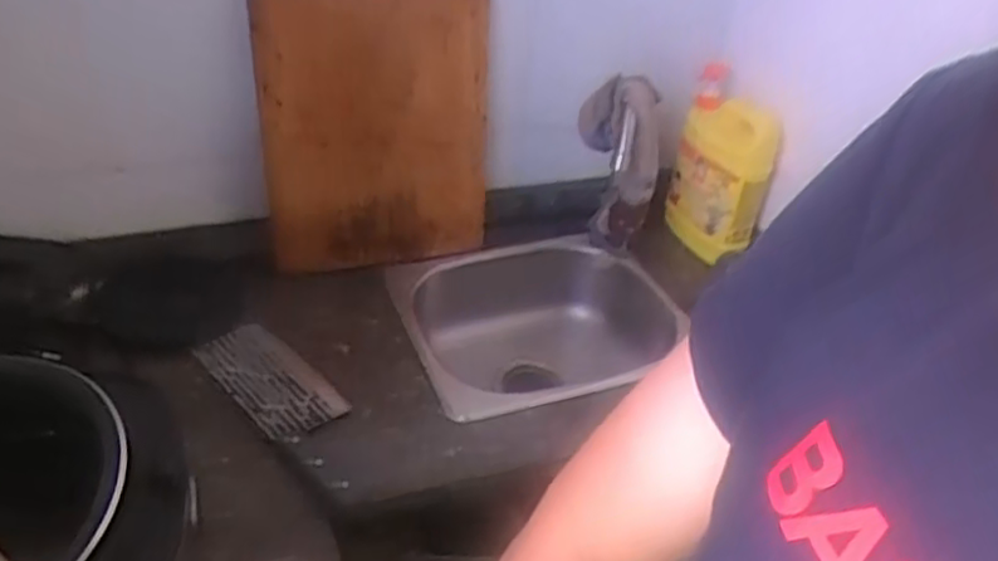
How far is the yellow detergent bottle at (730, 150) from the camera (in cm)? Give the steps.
Endpoints: (729, 67), (679, 240)
Actual span ≈ 24.5 cm
Apparent span = √((729 − 679)² + (240 − 67)²) = 180 px
Focal length ≈ 810 px
Depth = focal length × actual span / apparent span = 810 × 24.5 / 180 = 110.2 cm
